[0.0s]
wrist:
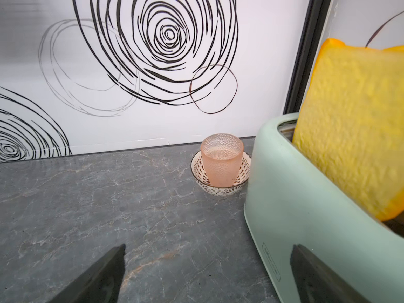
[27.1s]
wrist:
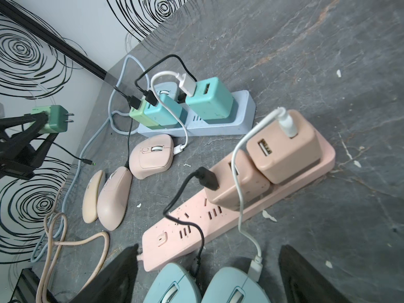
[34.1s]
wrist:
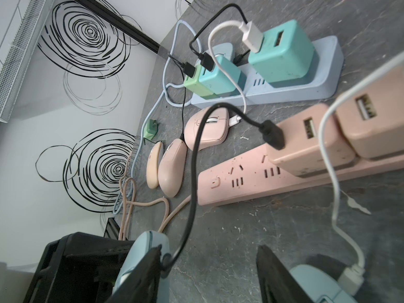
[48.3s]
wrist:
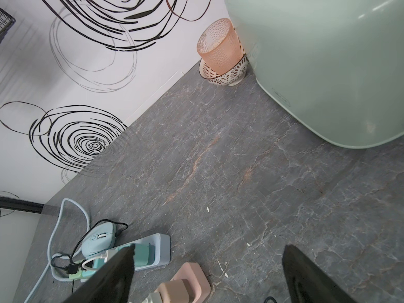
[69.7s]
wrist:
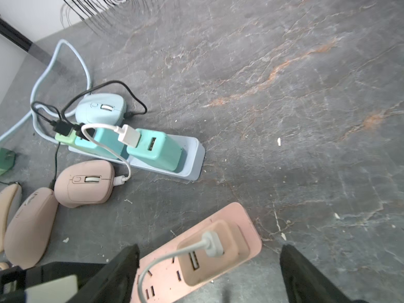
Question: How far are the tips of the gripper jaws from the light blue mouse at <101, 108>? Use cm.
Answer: About 27.8 centimeters.

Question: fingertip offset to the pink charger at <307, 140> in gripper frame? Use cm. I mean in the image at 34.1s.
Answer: Right 5.4 centimeters, up 5.1 centimeters, forward 2.8 centimeters.

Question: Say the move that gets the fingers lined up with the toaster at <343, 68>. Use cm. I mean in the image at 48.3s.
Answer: Right 9.6 centimeters, up 8.4 centimeters.

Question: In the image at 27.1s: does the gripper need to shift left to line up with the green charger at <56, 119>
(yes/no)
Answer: Yes.

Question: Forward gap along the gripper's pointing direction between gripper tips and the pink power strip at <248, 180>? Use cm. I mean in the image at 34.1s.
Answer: About 8.7 centimeters.

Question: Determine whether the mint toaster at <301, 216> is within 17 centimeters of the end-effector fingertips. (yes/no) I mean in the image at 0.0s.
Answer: Yes.

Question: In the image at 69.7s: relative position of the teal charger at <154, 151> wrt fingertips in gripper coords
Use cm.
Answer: Left 5.0 centimeters, up 2.1 centimeters, forward 7.6 centimeters.

